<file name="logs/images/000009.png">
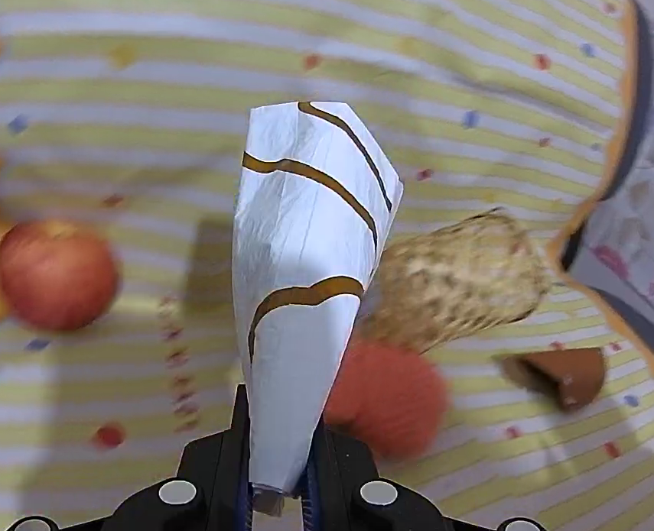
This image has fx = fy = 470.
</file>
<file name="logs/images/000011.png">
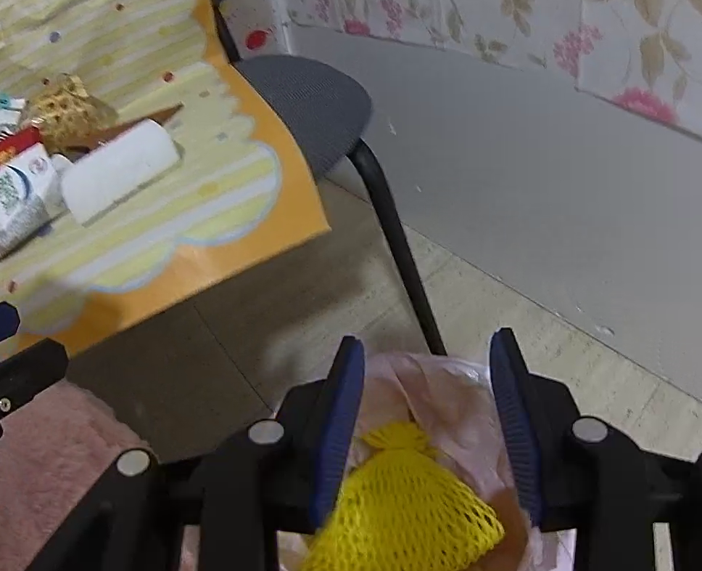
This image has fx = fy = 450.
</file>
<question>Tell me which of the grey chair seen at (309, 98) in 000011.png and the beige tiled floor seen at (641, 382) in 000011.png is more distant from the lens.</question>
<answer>the beige tiled floor</answer>
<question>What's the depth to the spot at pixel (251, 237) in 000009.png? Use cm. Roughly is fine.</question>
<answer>11 cm</answer>
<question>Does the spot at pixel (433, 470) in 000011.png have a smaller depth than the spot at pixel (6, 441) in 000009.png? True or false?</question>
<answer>false</answer>
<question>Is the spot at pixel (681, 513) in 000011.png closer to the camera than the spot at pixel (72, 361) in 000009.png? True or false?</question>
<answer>true</answer>
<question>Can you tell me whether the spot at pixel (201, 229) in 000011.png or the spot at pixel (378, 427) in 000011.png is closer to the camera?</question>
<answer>the spot at pixel (201, 229) in 000011.png</answer>
